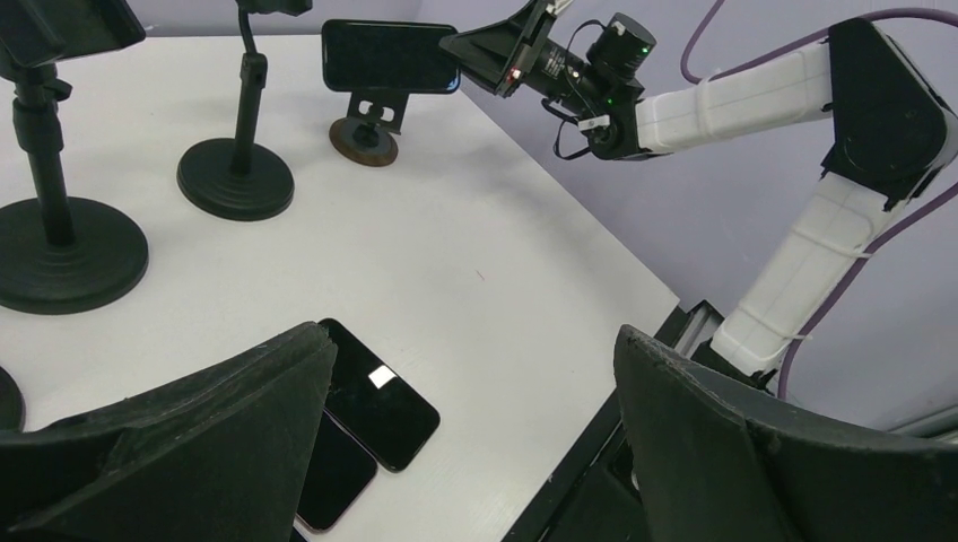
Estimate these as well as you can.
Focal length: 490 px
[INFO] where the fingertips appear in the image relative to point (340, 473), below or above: above
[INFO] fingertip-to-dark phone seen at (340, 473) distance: 29.4cm
